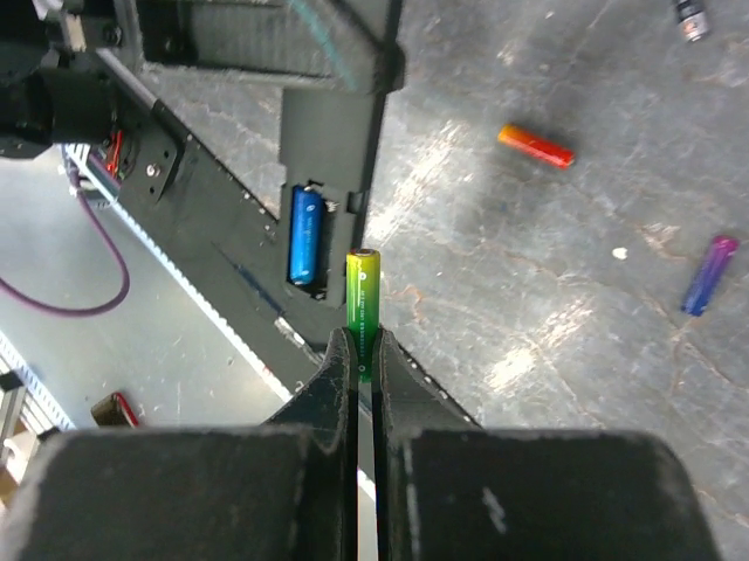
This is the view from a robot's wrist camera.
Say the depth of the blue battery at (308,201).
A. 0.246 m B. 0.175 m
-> B.
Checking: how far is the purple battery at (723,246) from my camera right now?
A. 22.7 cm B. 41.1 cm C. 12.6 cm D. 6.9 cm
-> A.
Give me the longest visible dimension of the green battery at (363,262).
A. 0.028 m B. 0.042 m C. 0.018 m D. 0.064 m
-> B.
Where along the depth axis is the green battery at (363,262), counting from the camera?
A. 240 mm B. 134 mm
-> B.
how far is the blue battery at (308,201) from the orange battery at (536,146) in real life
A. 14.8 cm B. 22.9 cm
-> A.
